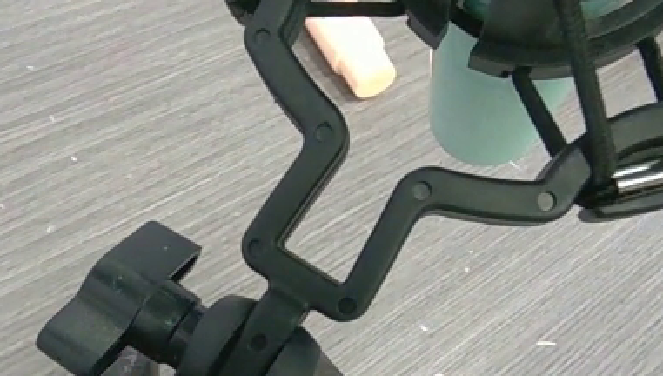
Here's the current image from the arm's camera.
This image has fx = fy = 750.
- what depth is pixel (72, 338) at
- approximately 9.9 cm
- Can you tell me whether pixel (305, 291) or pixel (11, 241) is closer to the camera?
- pixel (305, 291)
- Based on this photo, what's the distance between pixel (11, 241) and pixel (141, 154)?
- approximately 7.9 cm
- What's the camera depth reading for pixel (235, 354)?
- approximately 10.5 cm
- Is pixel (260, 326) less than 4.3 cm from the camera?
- no
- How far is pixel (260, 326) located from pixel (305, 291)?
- approximately 0.8 cm
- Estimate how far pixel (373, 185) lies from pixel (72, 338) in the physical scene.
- approximately 30.1 cm
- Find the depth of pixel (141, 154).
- approximately 36.2 cm
